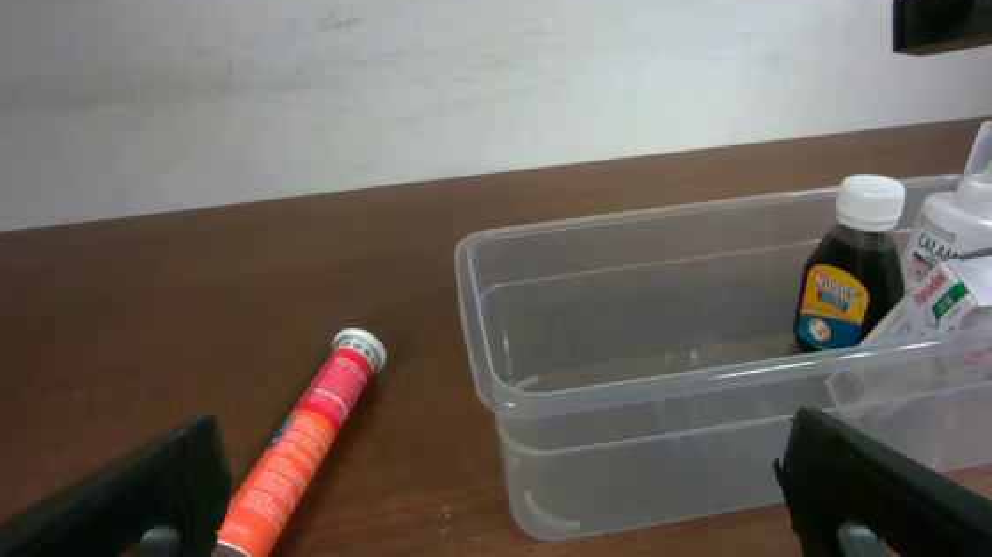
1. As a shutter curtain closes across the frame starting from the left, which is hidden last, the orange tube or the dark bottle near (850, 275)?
The dark bottle
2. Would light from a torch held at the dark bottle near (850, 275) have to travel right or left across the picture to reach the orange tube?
Left
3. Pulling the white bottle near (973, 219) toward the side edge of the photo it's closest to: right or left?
Right
